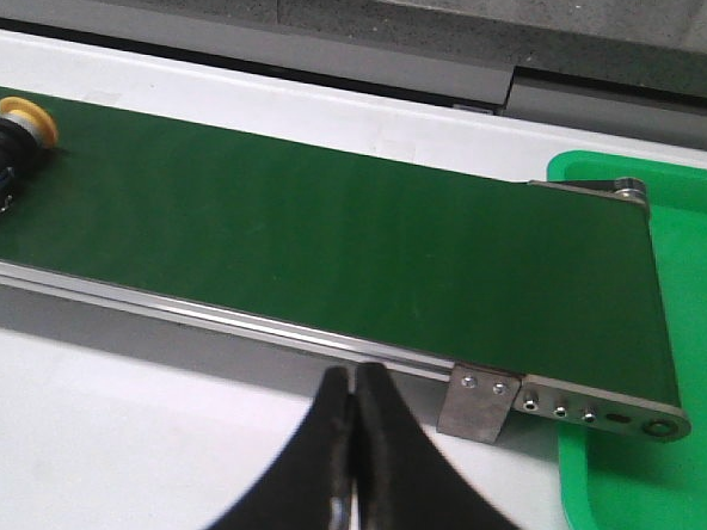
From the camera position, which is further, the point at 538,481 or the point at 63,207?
the point at 63,207

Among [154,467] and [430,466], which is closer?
[430,466]

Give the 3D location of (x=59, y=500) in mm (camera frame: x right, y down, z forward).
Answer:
(-150, 120, 306)

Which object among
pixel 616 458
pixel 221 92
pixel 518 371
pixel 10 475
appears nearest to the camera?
pixel 518 371

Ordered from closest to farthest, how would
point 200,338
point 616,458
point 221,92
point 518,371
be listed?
point 518,371, point 616,458, point 200,338, point 221,92

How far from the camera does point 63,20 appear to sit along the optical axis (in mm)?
589

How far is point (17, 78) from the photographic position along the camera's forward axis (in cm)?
54.8

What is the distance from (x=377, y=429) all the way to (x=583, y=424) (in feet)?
0.794

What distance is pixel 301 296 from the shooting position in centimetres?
31.5

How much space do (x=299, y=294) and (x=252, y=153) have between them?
0.124 m

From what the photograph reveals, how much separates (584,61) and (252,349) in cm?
36.5

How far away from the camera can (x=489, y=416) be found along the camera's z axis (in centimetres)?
31.6

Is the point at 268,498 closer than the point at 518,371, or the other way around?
the point at 268,498

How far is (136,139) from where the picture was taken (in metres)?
0.394

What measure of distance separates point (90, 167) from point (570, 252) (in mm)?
300

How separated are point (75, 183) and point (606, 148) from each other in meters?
0.437

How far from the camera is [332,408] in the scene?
0.093 metres

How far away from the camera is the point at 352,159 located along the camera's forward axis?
39.4cm

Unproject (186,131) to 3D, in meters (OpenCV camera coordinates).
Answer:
(-0.114, -0.091, 0.403)

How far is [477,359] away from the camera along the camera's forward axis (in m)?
0.295

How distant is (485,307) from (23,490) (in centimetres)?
25.8

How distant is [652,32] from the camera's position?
487 millimetres

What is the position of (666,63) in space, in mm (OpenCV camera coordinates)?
(257, -165, 482)
